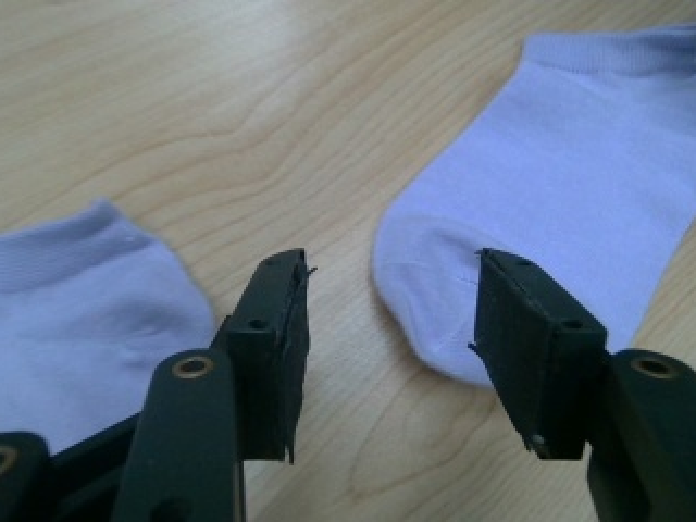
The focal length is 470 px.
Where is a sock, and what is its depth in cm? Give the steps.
Pixel: (573, 181)
Edge pixels: (475, 119), (662, 273)
Apparent size = √((662 - 475)² + (273 - 119)²) = 242 px
Actual size ≈ 8.3 cm
Depth = focal length × actual size / apparent size = 470 × 8.3 / 242 = 16.1 cm
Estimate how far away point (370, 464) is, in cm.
12.3
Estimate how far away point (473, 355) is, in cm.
13.2
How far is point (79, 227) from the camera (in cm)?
13.7
